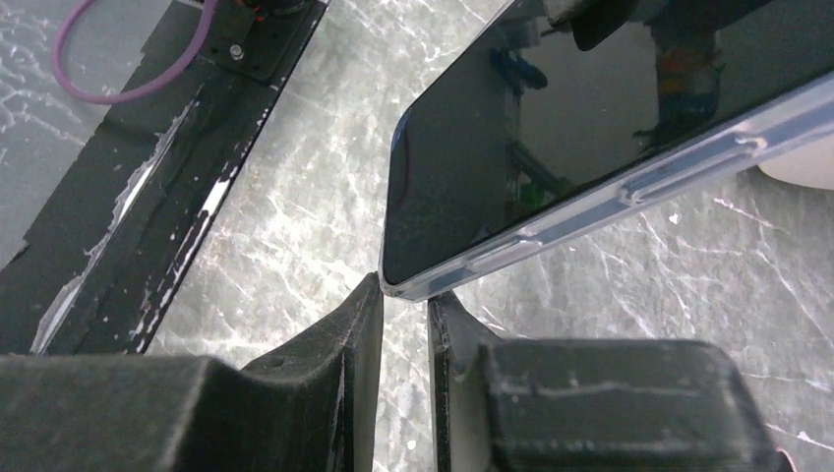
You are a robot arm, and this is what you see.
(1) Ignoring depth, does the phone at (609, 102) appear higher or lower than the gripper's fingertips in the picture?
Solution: higher
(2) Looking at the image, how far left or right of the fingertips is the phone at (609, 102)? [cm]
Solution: right 3.9 centimeters
